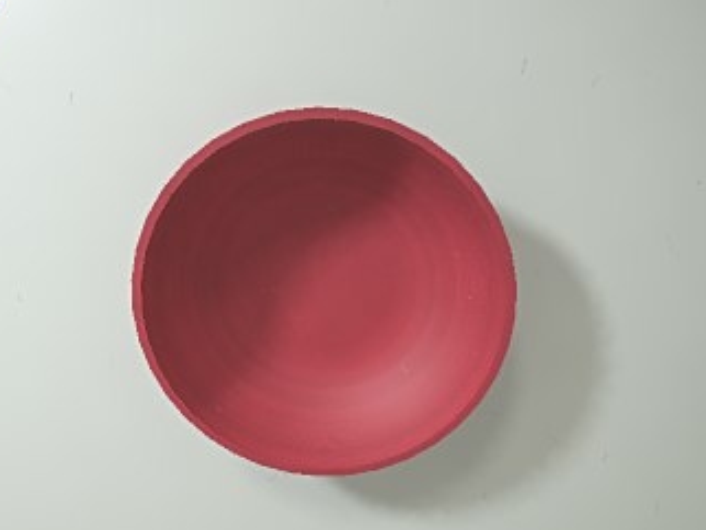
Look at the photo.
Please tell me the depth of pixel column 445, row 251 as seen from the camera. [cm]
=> 17
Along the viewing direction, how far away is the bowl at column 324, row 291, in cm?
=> 18
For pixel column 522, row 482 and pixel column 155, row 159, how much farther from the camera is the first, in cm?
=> 3
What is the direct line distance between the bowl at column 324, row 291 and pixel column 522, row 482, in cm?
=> 11
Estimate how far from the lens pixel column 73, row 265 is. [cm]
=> 18
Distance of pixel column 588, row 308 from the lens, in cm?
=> 19
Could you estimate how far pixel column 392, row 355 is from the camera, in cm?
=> 18
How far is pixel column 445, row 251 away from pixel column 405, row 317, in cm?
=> 3
